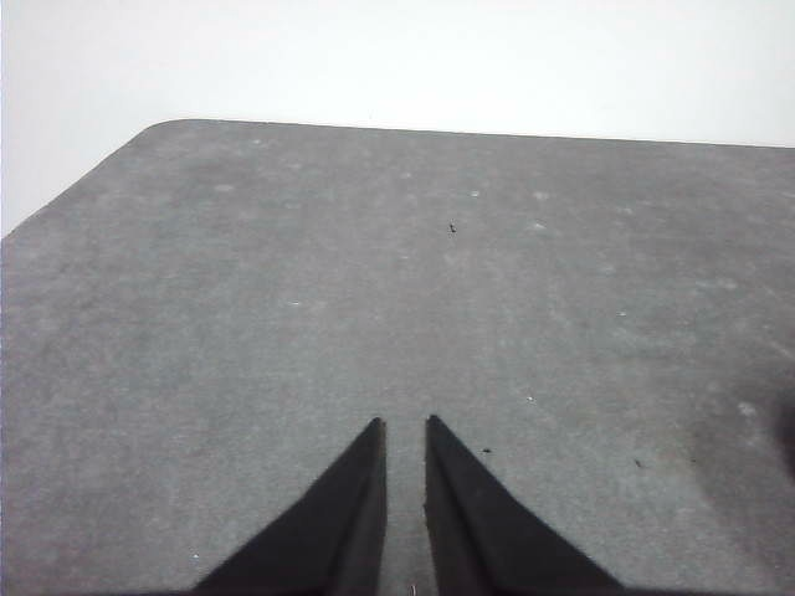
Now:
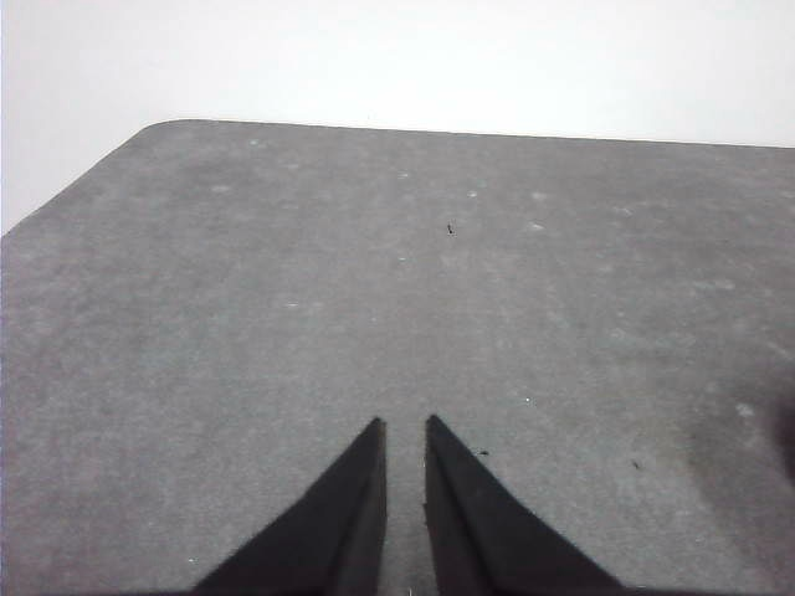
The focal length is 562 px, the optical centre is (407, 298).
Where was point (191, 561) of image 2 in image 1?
[196, 557]
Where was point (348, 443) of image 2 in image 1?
[351, 441]
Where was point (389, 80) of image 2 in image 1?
[391, 79]
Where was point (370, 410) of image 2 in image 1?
[374, 408]
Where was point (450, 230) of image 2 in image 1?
[452, 229]
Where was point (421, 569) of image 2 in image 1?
[425, 565]
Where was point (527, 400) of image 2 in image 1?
[529, 398]
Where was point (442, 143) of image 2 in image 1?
[444, 143]
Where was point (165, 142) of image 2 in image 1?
[168, 141]
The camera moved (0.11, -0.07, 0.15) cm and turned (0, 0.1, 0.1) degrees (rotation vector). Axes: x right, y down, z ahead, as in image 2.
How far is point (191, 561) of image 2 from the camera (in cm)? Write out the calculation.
In image 1: (196, 557)
Lens distortion: small
Corrected for the turn = (196, 557) rotated by (0, -0.1, -0.1) degrees = (195, 558)
Shift in x = 195 - 191 = 4 px, too small to triangulate
Depth ≈ 21.6 cm
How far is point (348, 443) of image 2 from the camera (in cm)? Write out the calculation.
In image 1: (351, 441)
Lens distortion: small
Corrected for the turn = (351, 441) rotated by (0, -0.1, -0.1) degrees = (350, 441)
Shift in x = 350 - 348 = 2 px, too small to triangulate
Depth ≈ 26.9 cm
